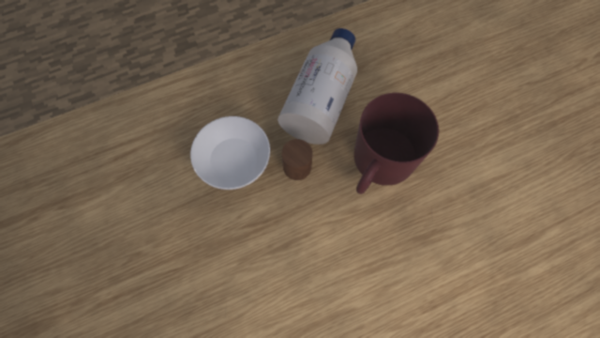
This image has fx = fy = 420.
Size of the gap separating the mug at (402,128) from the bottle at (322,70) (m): 0.03
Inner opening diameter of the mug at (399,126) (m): 0.08
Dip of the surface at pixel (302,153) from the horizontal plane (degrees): 0
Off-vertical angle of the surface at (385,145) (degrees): 90
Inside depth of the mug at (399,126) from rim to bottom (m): 0.07
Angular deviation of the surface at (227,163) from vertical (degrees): 90
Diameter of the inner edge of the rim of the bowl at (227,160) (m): 0.09
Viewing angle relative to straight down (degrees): 21
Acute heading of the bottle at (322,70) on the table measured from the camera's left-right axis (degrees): 68
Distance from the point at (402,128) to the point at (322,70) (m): 0.12
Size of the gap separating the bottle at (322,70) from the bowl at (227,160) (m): 0.02
